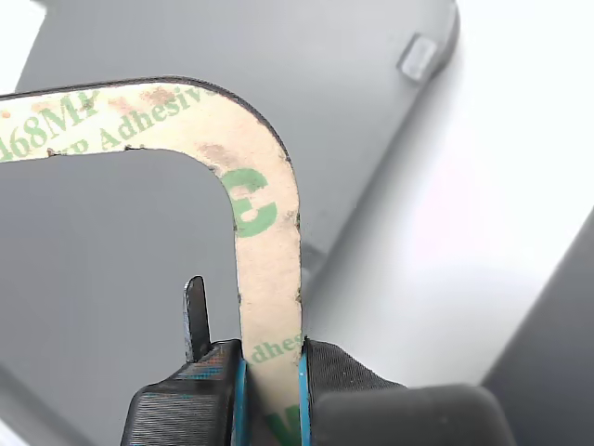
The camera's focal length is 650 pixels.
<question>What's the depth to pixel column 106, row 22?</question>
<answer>21.4 cm</answer>
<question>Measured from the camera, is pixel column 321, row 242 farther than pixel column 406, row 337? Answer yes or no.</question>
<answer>no</answer>
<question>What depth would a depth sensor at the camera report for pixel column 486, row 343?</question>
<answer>25.4 cm</answer>
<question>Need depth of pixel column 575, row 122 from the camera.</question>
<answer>22.6 cm</answer>
